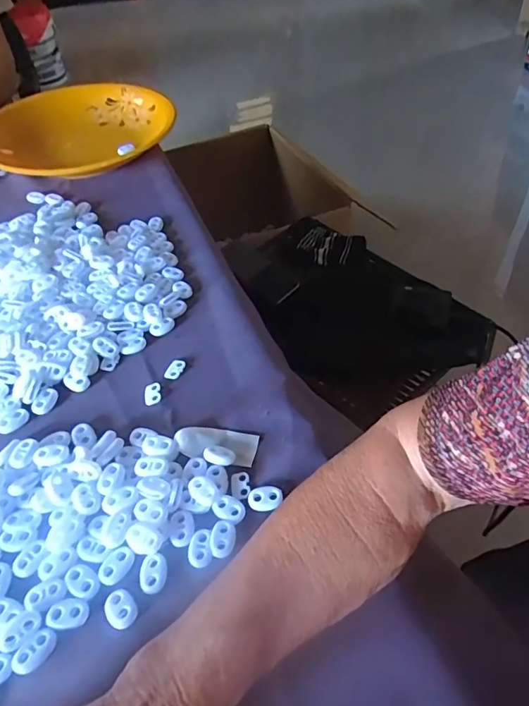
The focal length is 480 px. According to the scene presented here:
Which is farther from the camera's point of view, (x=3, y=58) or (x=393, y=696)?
(x=3, y=58)

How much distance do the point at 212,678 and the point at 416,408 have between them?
0.564ft

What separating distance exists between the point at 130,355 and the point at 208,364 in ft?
0.218

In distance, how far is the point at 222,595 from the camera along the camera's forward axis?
9.69 inches

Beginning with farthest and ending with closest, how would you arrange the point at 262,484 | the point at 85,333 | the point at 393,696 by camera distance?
the point at 85,333, the point at 262,484, the point at 393,696

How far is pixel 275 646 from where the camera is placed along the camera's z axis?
0.241m

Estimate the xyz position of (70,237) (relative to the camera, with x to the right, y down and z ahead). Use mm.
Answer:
(-195, -119, 504)

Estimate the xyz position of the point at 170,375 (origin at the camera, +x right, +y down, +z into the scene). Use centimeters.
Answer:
(-7.5, 1.7, 40.0)

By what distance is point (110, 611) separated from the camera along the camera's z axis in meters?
0.286

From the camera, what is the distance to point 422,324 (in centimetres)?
58.8

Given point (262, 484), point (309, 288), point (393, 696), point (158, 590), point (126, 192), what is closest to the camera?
point (393, 696)

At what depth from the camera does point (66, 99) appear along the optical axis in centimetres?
68.7

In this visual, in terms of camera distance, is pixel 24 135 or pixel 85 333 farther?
pixel 24 135

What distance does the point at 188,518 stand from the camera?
320 mm

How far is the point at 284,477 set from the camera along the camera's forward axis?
1.085 feet

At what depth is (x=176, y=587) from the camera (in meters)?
0.292

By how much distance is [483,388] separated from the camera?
0.250 m

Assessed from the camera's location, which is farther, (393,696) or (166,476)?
(166,476)

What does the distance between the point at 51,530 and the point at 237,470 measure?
4.77 inches

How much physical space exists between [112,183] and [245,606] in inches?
20.05

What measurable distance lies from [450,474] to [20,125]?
669 millimetres

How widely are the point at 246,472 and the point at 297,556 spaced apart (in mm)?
90

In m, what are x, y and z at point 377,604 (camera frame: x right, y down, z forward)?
(0.066, 0.145, 0.279)
